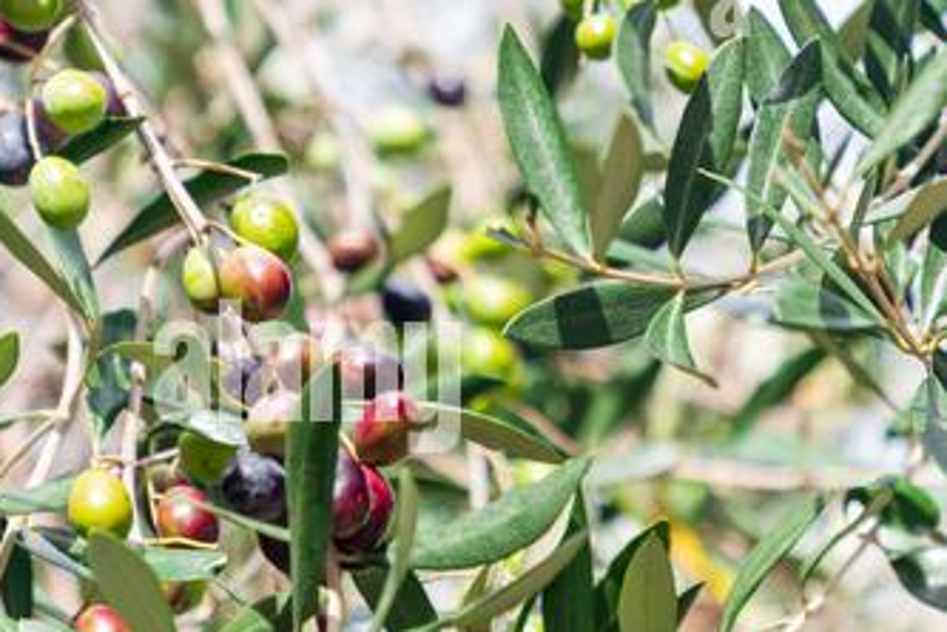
The longest side of the narrow green leaf at pixel (311, 488) is approximately 5 centimetres.
The width across the narrow green leaf at pixel (311, 488) works out to 1 centimetre.
Along the camera's viewing axis, the unripe olive at pixel (254, 283) is 63 centimetres out.
